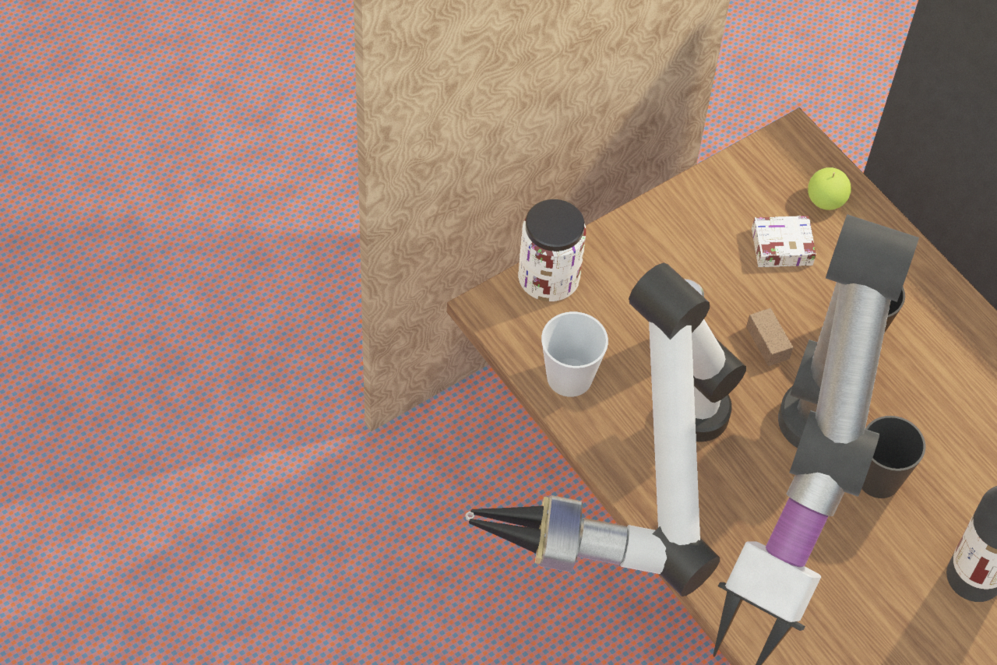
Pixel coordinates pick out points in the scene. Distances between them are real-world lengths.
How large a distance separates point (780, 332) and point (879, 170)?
69.8cm

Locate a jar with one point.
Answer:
(551, 250)

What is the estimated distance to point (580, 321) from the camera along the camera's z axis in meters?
2.803

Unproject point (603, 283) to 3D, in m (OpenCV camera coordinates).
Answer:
(0.152, -0.071, 2.940)

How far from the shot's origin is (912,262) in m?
2.984

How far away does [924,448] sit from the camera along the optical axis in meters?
2.695

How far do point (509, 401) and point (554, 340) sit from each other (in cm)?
77.5

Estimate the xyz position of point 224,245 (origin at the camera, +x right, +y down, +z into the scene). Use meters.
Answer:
(-0.505, -0.160, 3.740)

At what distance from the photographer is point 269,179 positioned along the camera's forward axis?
3.827 metres

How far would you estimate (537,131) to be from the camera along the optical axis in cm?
312.0

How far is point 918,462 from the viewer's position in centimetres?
268.3

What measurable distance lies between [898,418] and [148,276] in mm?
1544

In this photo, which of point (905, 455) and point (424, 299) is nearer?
point (905, 455)

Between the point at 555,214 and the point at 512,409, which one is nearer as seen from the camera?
the point at 555,214

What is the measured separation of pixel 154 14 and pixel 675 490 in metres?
1.998

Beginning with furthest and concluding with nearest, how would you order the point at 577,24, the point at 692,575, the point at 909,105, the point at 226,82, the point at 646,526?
the point at 226,82 > the point at 909,105 > the point at 577,24 > the point at 646,526 > the point at 692,575

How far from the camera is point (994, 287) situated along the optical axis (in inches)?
131.31

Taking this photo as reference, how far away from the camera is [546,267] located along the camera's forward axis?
2842 millimetres
